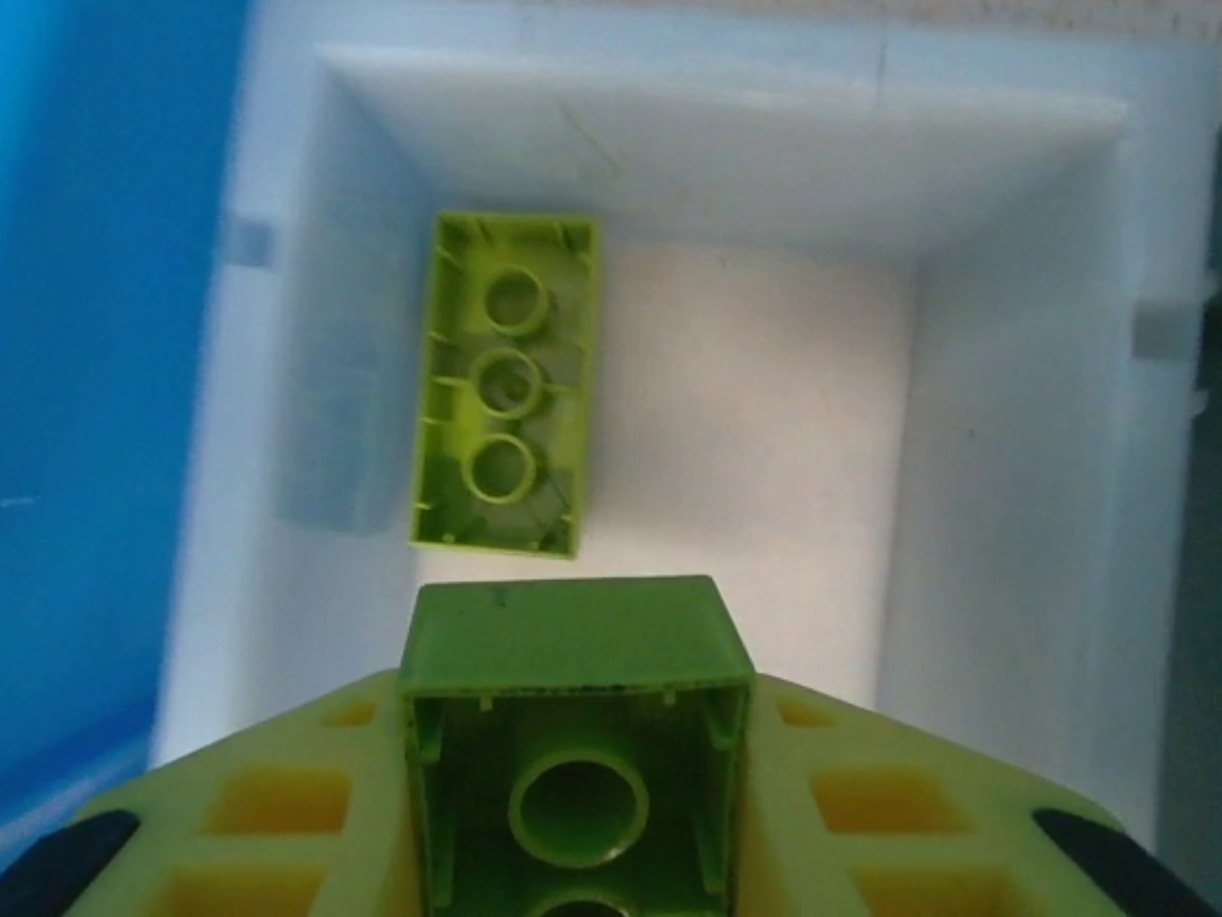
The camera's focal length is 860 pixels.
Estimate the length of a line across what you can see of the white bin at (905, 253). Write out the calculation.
Actual size ≈ 12.0 cm
Edges: (205, 365), (1186, 445)
Apparent size = √((1186 − 205)² + (445 − 365)²) = 984 px
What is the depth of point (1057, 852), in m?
0.057
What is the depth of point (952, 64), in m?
0.103
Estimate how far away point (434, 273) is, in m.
0.160
